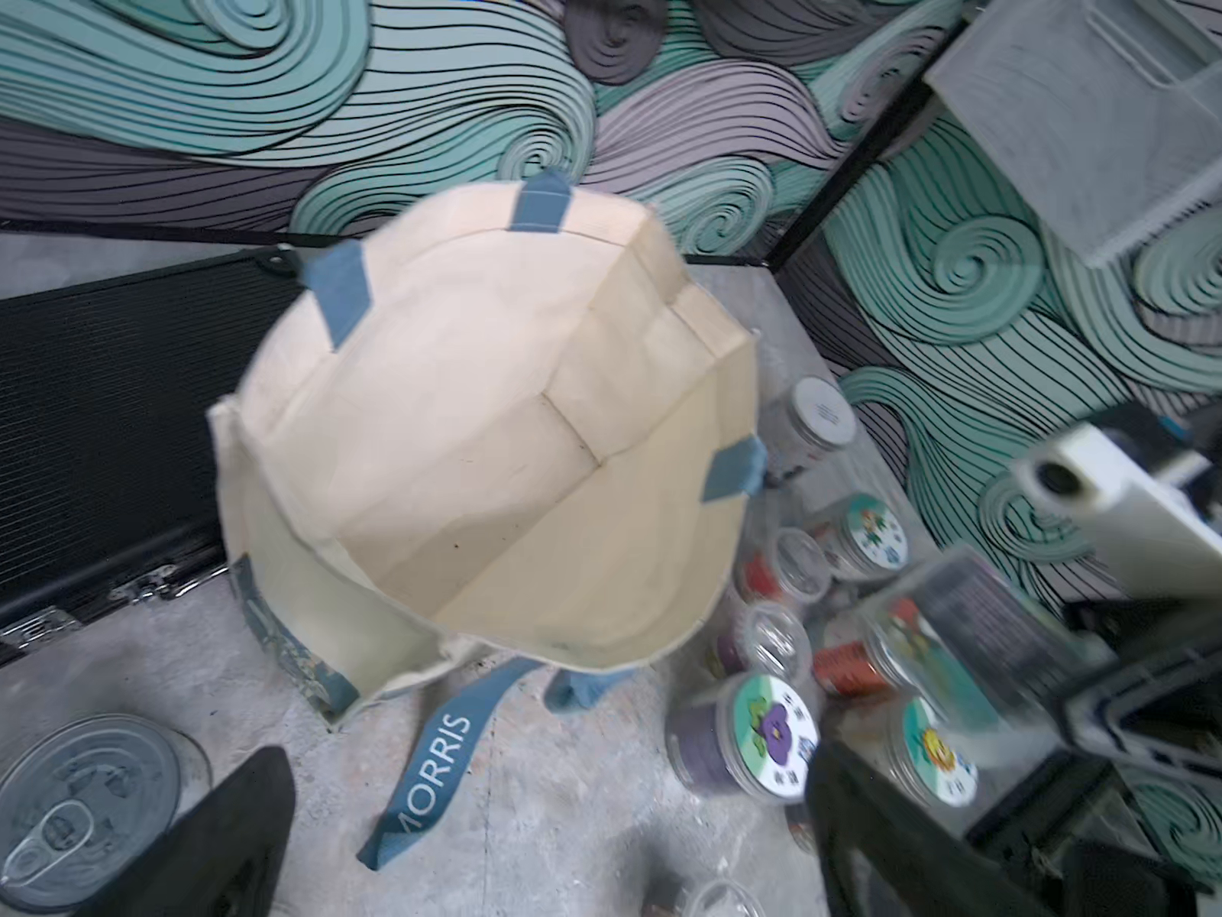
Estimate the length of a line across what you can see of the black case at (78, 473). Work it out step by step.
Actual span ~ 21.1 cm
Endpoints: (44, 293), (105, 613)
Span in the image = sqrt((105 - 44)**2 + (613 - 293)**2) = 326 px
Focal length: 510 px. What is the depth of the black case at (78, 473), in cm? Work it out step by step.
Depth = focal length * actual span / span in the image = 510 * 21.1 / 326 = 33.0 cm
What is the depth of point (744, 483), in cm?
30.9
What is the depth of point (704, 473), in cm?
35.3
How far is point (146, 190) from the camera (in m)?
0.472
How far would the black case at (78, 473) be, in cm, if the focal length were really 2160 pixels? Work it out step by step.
Depth = focal length * actual span / span in the image = 2160 * 21.1 / 326 = 139.8 cm
